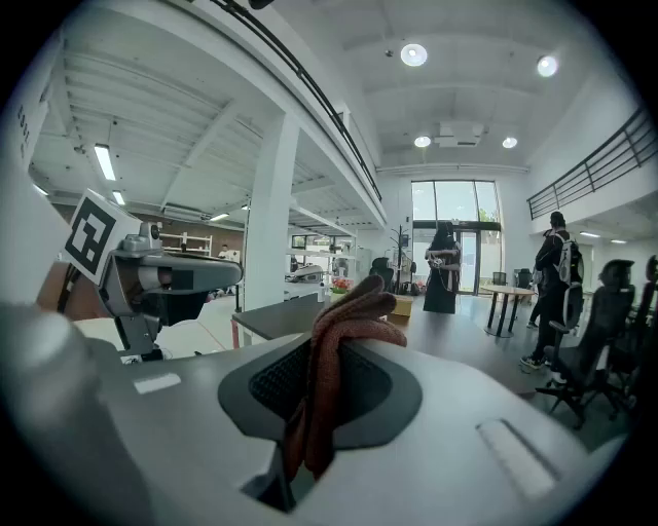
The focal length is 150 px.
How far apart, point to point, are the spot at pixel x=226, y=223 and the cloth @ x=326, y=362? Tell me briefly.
19.8 ft
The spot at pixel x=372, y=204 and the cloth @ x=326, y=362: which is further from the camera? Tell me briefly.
The spot at pixel x=372, y=204, I'd say.
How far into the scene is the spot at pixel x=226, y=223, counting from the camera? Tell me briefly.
I'd estimate 15.8 ft.
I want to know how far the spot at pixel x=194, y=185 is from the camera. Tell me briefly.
Approximately 8.9 ft.
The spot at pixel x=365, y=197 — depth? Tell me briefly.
It's 10.8 ft away.
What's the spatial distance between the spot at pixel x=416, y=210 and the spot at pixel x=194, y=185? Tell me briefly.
It's about 23.0 ft.
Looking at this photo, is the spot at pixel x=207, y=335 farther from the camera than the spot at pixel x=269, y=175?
yep
